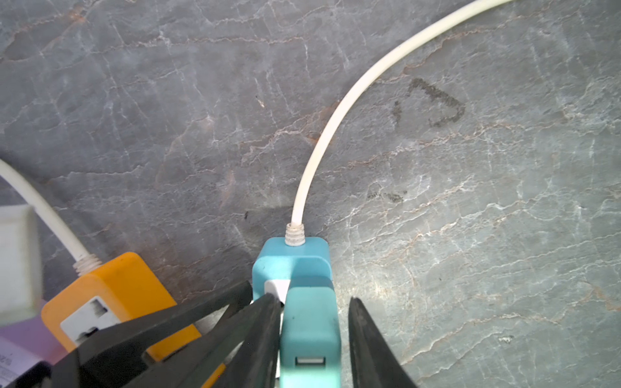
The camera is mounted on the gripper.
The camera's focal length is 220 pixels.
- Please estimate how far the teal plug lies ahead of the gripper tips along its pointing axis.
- 3cm along the approach axis.
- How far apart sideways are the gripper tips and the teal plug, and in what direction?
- Roughly 1cm left.
